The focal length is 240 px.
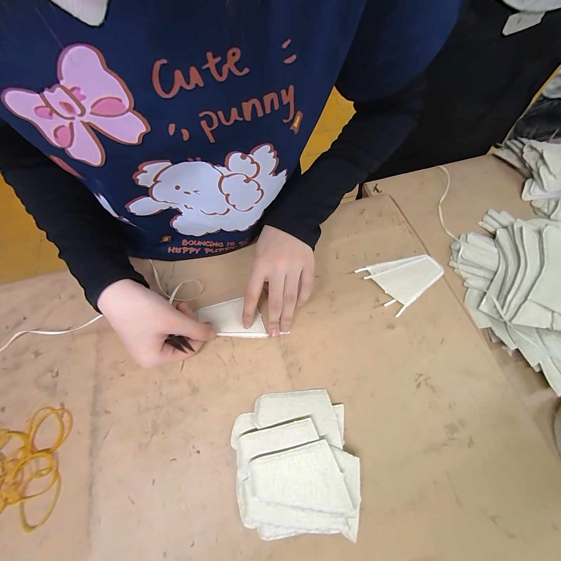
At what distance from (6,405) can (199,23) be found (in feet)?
1.352

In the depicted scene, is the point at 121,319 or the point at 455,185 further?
the point at 455,185

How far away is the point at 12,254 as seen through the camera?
1.182 metres

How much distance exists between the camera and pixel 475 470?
0.236 meters

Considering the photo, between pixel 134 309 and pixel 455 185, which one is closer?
pixel 134 309

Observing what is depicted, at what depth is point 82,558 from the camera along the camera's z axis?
0.213m

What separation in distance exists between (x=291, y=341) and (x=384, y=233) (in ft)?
0.698

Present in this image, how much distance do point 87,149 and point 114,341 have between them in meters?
0.216

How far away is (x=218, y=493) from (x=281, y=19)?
1.295ft

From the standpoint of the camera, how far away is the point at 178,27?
0.495 feet

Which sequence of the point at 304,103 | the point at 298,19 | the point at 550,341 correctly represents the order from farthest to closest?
the point at 550,341 > the point at 304,103 > the point at 298,19

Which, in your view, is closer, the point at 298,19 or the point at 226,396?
the point at 298,19

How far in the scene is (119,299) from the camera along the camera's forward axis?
227 mm

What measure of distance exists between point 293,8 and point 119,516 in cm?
44.0

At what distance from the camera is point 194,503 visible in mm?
230

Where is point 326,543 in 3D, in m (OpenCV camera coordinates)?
(0.042, 0.237, 0.215)

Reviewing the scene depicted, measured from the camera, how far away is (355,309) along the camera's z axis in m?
0.310

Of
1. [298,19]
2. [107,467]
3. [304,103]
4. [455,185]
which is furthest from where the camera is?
[455,185]

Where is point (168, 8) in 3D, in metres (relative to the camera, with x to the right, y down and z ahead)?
(-0.068, -0.166, 0.145)

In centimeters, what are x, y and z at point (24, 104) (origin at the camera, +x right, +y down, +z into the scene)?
(-16.4, -11.3, 15.3)

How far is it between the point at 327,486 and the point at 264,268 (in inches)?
8.53

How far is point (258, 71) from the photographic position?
17.0cm

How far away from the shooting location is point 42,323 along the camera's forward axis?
303 millimetres
